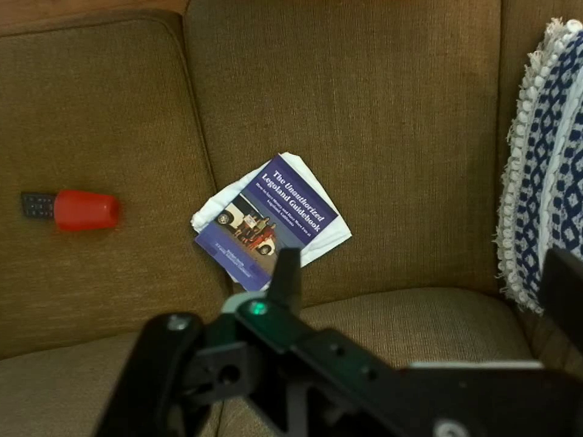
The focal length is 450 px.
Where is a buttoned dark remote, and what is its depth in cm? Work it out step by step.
Position in the image: (37, 206)
Opposite edges: (20, 204), (54, 207)
Span in pixels = sqrt((54 - 20)**2 + (207 - 204)**2) = 34 px
Actual span ~ 6.4 cm
Distance from the camera = focal length * actual span / span in pixels = 450 * 6.4 / 34 = 84.7 cm
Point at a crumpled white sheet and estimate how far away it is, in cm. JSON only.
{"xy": [329, 237], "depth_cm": 82.1}
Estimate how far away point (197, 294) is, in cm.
87.1
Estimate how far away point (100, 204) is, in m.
0.793
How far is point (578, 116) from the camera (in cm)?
57.4
